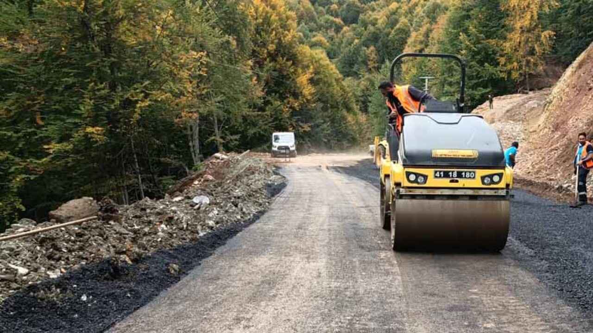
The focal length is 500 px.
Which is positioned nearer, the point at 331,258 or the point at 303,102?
the point at 331,258

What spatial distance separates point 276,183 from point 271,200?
19.1 feet

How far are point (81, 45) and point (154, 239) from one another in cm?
1053

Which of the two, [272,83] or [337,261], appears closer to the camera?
[337,261]

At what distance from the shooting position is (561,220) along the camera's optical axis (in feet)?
36.5

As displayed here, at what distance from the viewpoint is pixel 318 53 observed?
75.9m

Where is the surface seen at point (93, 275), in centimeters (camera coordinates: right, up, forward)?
(-255, -136, 627)

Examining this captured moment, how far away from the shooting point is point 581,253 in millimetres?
7816

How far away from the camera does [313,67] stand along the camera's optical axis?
217 ft

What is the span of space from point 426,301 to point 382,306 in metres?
0.55

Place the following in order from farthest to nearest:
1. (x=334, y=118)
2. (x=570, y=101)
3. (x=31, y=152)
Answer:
1. (x=334, y=118)
2. (x=570, y=101)
3. (x=31, y=152)

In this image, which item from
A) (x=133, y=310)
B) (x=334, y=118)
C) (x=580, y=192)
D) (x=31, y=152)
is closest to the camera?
(x=133, y=310)

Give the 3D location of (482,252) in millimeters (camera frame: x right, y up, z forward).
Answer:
(2971, -1373, 7965)

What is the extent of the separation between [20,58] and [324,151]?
5209cm

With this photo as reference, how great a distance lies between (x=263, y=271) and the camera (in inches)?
278

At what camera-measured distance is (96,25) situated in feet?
52.3

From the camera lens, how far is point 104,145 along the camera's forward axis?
17203 millimetres

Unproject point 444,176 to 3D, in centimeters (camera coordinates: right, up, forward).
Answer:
(220, -15, 743)

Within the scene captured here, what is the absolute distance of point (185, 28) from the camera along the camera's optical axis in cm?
2228

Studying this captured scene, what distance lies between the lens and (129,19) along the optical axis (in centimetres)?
1702

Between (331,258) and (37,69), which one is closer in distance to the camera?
(331,258)

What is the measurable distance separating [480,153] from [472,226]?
109cm

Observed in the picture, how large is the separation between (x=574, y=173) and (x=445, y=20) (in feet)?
195
